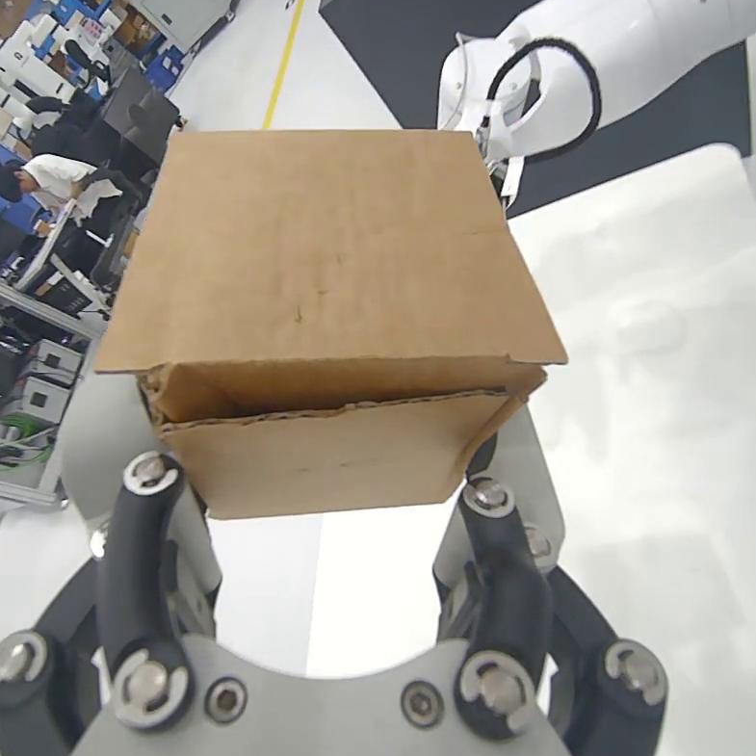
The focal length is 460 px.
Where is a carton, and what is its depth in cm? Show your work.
Location: (319, 291)
Edges: (106, 331), (547, 309)
Apparent size = sqrt((547 - 106)^2 + (331 - 309)^2) = 442 px
Physical size ≈ 8.5 cm
Depth = focal length * physical size / apparent size = 460 * 8.5 / 442 = 8.8 cm
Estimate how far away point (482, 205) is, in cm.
10.9
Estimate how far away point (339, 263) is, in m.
0.096
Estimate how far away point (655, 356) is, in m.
0.503
